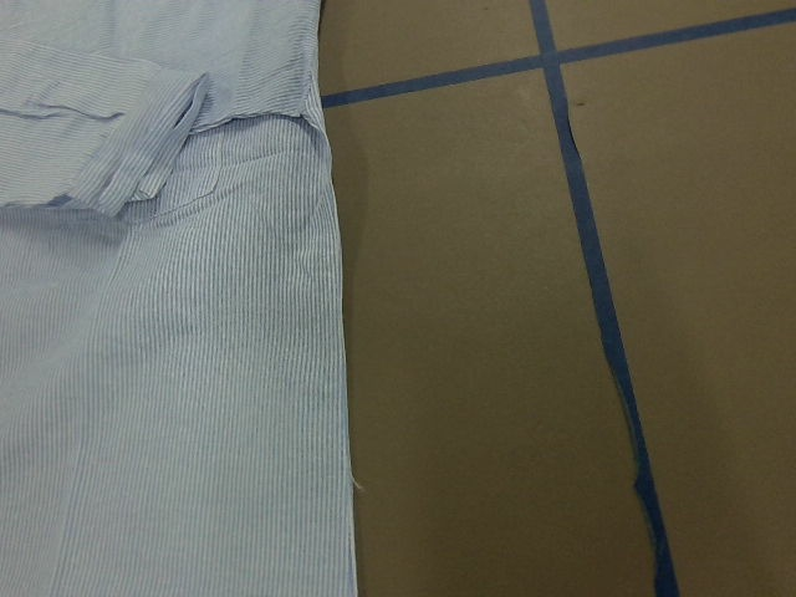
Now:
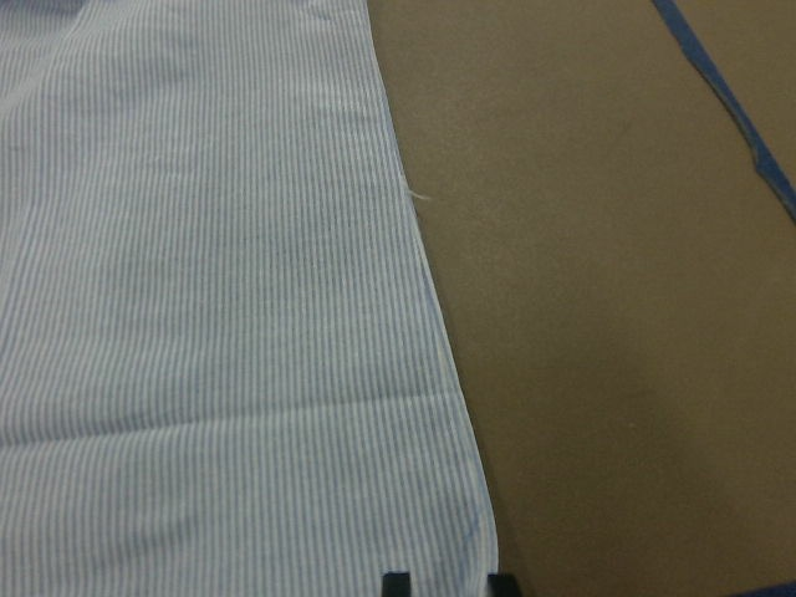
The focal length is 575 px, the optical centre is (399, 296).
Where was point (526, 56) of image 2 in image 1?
[466, 335]
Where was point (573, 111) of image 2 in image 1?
[494, 401]
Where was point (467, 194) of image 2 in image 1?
[394, 478]
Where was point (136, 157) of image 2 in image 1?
[154, 409]
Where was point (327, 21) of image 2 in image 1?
[309, 279]
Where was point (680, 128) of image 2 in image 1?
[580, 432]
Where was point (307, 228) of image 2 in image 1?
[271, 497]
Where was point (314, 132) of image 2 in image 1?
[284, 404]
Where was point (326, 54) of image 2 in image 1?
[304, 315]
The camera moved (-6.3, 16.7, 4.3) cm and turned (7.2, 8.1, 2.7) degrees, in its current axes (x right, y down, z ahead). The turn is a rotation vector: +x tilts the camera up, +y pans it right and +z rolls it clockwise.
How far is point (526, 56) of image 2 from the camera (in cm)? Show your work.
Match in image 1: (466, 335)
Lens distortion: small
Corrected for the turn = (466, 335) rotated by (-7.2, -8.1, -2.7) degrees = (388, 407)
Parallax in y = 407 - 56 = 351 px
Pixels from centre = 407 - 296 = 111 px
Depth = (focal length * move down - pixels from centre * move ahead) / parallax = (575 * 16.7 - 111 * 4.3) / 351 = (9602.5 - 477.3) / 351 = 9125.2 / 351 = 26.0 cm
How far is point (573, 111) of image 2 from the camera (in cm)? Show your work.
Match in image 1: (494, 401)
Lens distortion: small
Corrected for the turn = (494, 401) rotated by (-7.2, -8.1, -2.7) degrees = (420, 473)
Parallax in y = 473 - 111 = 362 px
Pixels from centre = 473 - 296 = 177 px
Depth = (focal length * move down - pixels from centre * move ahead) / parallax = (575 * 16.7 - 177 * 4.3) / 362 = (9602.5 - 761.1) / 362 = 8841.4 / 362 = 24.4 cm
